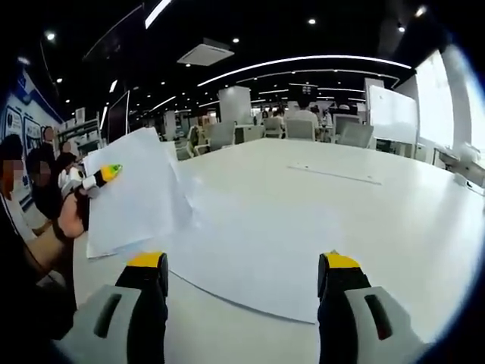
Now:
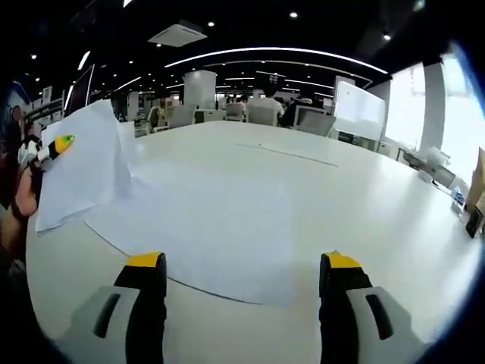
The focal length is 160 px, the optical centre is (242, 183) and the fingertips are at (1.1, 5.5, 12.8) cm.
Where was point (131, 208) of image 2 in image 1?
[194, 240]
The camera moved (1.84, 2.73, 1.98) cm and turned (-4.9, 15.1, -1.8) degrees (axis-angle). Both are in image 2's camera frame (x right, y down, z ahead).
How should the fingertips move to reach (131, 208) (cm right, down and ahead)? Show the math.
Match in image 1: (194, 240)
Lens distortion: noticeable, but triangulation still works here
Without the rotation = (194, 240) rotated by (4.9, -15.1, 1.8) degrees = (143, 229)
Disparity in y = 229 - 208 = 21 px
Pixels from centre = 229 - 183 = 46 px
Depth = (focal length × move down - pixels from centre × move ahead) / disparity = (160 × 2.73 - 46 × 1.98) / 21 = (436.8 - 91.08) / 21 = 345.72 / 21 = 16.5 cm
Right of the camera ≈ -14.1 cm
Down from the camera ≈ 3.1 cm
From the fingertips = (right, down, depth) - fingertips = (-14.1, 3.1, 16.5) - (1.1, 5.5, 12.8) = (-15.2, -2.4, 3.7) cm
Between the fingers? no
